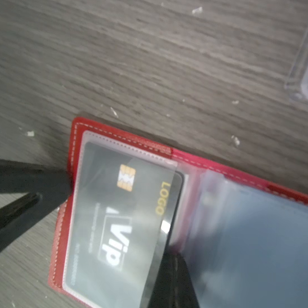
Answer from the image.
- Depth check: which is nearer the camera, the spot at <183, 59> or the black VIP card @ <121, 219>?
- The spot at <183, 59>.
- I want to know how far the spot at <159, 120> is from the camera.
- 9.0 centimetres.
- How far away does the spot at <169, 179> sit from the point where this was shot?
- 8.9 centimetres.
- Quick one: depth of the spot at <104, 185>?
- 10.4 centimetres.
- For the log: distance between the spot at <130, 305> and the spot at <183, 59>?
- 12.2 centimetres.
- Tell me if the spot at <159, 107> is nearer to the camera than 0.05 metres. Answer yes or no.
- No.
